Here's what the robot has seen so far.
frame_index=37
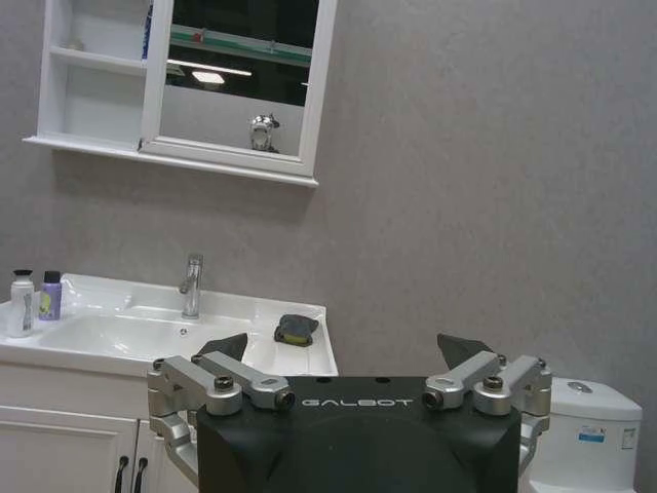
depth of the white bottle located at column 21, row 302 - 82.7 cm
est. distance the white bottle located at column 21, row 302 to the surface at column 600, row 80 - 155.4 cm
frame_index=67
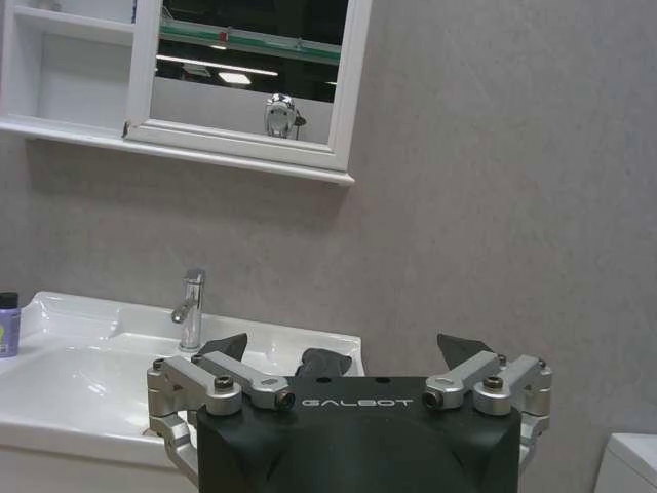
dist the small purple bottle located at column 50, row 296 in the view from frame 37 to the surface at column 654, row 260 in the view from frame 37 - 164.9 cm
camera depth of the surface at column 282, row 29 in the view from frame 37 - 102.2 cm
